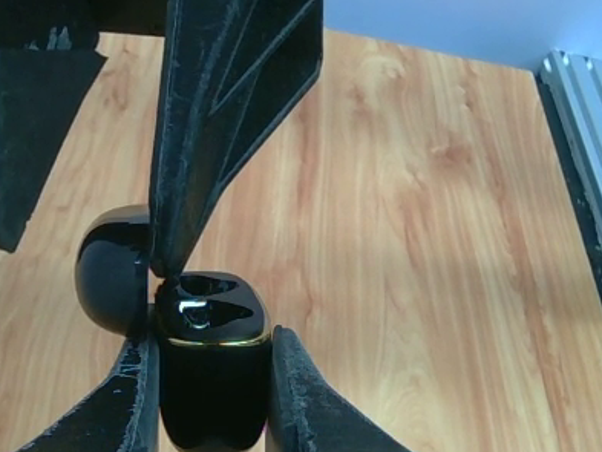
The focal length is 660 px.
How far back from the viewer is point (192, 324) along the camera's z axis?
12.1 cm

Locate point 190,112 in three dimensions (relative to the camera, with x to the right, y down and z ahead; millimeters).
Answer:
(-24, -24, 139)

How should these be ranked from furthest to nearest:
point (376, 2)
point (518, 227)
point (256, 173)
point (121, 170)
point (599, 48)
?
1. point (599, 48)
2. point (376, 2)
3. point (518, 227)
4. point (256, 173)
5. point (121, 170)

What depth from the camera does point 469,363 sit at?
50.0 cm

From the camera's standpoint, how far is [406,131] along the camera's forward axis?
650mm

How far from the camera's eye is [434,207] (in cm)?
59.5

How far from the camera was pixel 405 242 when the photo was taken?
55.9 centimetres

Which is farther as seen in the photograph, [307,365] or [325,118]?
[325,118]

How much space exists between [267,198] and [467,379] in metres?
0.209

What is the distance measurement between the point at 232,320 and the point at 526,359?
0.443 m

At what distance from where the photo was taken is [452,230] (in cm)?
58.3

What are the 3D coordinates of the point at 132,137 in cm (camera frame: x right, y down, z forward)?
(-14.3, -7.5, 55.2)

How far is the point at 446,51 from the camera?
0.799m

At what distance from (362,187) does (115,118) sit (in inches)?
8.70

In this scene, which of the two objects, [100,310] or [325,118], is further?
[325,118]

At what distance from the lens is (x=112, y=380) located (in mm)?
108

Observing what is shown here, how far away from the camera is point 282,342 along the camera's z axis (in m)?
0.136

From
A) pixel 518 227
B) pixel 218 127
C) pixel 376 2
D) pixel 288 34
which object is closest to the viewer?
pixel 218 127

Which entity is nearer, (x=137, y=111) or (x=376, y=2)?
(x=137, y=111)

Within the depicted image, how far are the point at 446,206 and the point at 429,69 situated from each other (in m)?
0.193

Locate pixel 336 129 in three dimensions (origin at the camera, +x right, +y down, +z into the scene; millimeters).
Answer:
(30, -88, 625)

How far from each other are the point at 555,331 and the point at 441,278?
0.097 m

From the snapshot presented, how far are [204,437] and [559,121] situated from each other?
2.280ft
